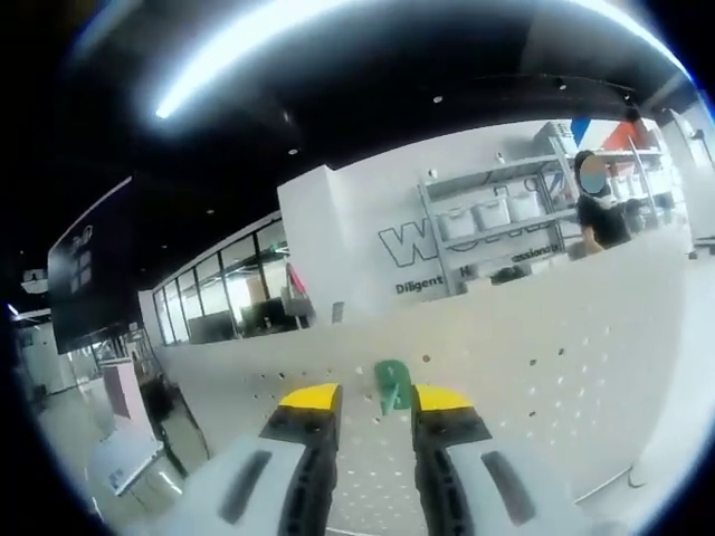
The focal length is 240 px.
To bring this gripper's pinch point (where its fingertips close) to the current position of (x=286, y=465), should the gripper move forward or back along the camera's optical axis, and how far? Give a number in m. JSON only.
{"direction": "back", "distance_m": 0.085}

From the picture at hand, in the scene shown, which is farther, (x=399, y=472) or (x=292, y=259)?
(x=292, y=259)

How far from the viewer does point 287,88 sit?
1.407 meters

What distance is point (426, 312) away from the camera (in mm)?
152

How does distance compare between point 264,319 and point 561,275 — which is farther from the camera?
point 264,319

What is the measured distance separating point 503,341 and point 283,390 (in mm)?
188

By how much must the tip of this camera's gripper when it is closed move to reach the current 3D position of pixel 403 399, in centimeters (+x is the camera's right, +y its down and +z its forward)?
(1.2, 3.9, 3.2)

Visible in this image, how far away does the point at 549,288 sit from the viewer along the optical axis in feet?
0.425

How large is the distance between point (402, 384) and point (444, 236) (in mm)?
1906

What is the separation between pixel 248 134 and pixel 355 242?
1.719 metres

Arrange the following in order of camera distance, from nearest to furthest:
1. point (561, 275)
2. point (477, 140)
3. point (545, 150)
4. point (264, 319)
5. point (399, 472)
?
point (561, 275) < point (399, 472) < point (545, 150) < point (477, 140) < point (264, 319)

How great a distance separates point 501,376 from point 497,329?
0.122 feet

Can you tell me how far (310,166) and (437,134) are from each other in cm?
161.2

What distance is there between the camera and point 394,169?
260.9cm

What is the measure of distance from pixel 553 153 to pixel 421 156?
157.6 centimetres

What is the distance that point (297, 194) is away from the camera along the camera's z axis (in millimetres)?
2712

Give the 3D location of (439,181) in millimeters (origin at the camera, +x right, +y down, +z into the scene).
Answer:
(584, -819, 1918)

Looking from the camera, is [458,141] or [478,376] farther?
[458,141]

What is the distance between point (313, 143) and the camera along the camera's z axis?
2222mm

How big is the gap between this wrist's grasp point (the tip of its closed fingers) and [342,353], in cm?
5.4

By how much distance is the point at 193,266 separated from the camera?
4.291 m

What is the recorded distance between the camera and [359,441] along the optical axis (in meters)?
0.173

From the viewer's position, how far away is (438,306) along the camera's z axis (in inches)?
5.91

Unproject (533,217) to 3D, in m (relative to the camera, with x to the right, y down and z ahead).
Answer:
(1.400, -0.500, 1.685)

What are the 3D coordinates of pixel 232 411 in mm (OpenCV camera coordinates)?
(-171, 167, 215)

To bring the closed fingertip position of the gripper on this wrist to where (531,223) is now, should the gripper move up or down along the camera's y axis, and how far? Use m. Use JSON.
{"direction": "up", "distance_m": 0.499}

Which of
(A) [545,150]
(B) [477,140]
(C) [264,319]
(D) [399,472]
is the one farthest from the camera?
(C) [264,319]
